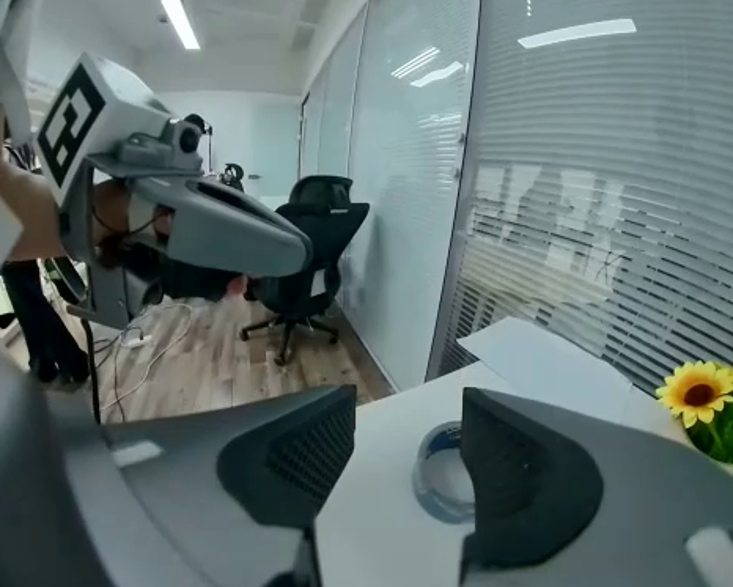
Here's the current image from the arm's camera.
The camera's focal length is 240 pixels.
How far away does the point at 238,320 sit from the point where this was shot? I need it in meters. Roughly 1.776 meters
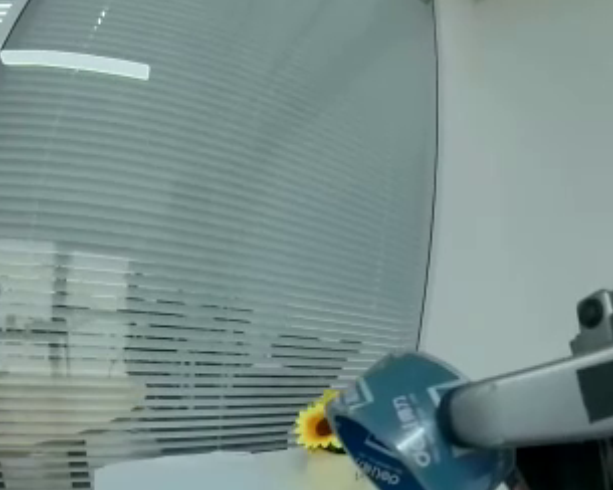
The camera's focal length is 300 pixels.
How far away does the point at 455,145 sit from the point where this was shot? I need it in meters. Roughly 0.878 meters
